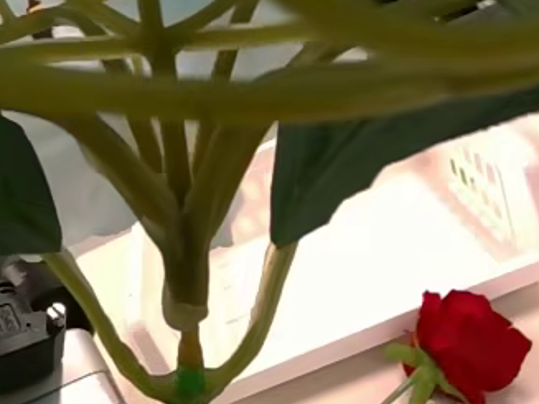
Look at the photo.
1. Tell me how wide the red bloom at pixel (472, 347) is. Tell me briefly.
5.5 centimeters or so.
